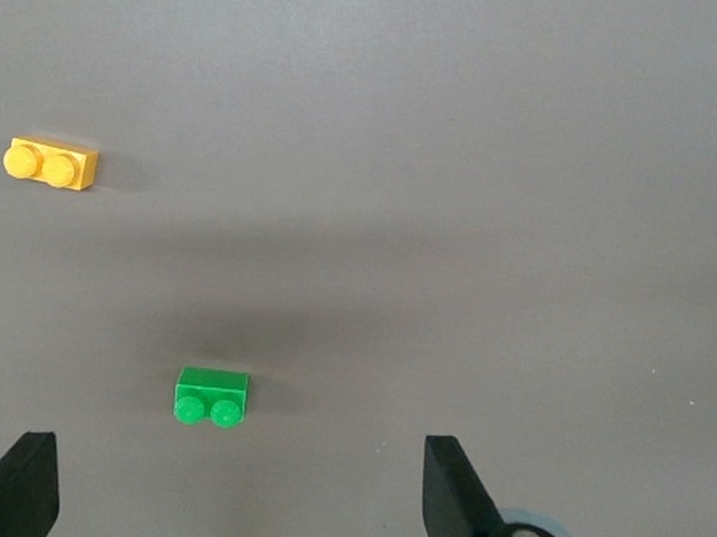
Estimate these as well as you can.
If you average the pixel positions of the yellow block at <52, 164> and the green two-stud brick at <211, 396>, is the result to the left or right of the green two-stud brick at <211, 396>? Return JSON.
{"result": "left"}
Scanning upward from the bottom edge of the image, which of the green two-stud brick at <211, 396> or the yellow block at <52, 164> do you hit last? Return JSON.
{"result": "the yellow block"}
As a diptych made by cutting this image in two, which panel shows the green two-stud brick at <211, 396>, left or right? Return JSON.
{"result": "left"}
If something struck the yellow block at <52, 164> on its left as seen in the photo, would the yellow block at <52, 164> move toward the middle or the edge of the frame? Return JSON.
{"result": "the middle"}
